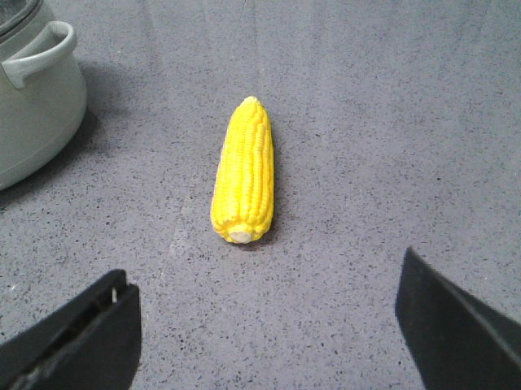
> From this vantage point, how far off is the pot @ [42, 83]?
350 mm
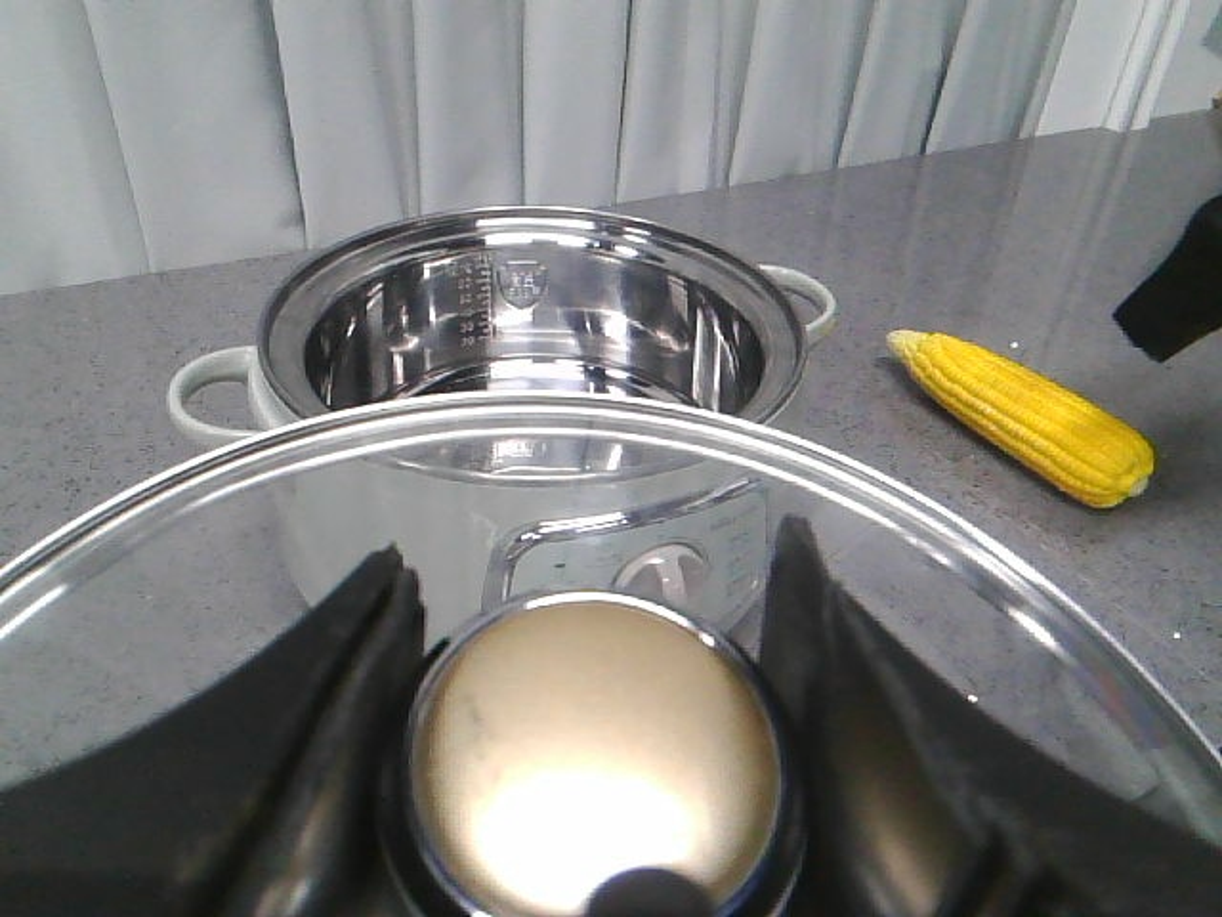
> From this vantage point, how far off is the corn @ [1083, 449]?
520 mm
